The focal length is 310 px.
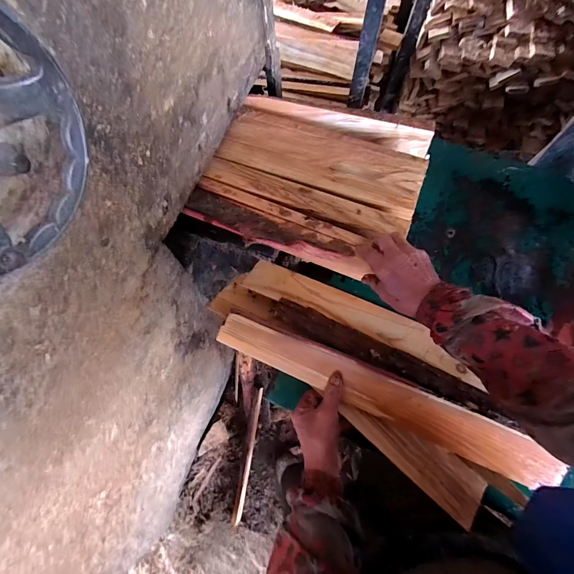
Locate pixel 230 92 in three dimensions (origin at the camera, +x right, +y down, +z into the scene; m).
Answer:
(-0.098, -0.336, 0.537)

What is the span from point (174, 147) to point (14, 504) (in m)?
0.487

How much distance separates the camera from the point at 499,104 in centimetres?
130.4

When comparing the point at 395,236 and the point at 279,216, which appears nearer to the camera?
the point at 395,236

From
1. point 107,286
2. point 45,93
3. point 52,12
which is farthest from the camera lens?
point 107,286

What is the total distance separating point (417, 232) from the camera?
0.616 meters

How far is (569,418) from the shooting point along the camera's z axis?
0.294 m

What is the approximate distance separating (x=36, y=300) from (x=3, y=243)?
123 millimetres

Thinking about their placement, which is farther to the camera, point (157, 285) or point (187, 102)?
point (157, 285)

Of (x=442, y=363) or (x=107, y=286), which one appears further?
(x=442, y=363)

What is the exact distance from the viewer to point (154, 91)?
366 mm

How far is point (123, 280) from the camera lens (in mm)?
426

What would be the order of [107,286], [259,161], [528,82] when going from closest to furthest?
[107,286] < [259,161] < [528,82]

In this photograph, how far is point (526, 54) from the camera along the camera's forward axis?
109.7cm

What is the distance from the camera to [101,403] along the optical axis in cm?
46.8

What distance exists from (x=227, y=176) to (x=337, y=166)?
0.199 m

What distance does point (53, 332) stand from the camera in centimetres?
34.3

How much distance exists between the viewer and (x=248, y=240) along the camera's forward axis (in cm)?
58.4

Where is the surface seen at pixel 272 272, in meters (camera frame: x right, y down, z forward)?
(-0.027, -0.027, 0.569)

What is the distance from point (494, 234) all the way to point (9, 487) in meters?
0.843

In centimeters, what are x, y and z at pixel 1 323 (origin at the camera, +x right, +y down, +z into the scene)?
(-26.1, 3.4, 28.4)

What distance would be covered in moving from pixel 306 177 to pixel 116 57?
320mm

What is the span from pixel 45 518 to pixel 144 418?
8.26 inches
